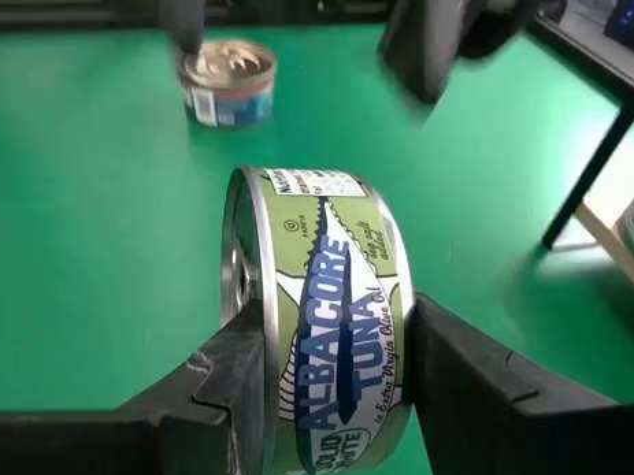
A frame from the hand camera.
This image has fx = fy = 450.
Input: Give me the width of the tuna can located at x=226, y=74, please. In inches, please.
Output: 2.9
Input: What distance is the tuna can located at x=226, y=74 from the camera at? In inches, please.
Output: 14.3
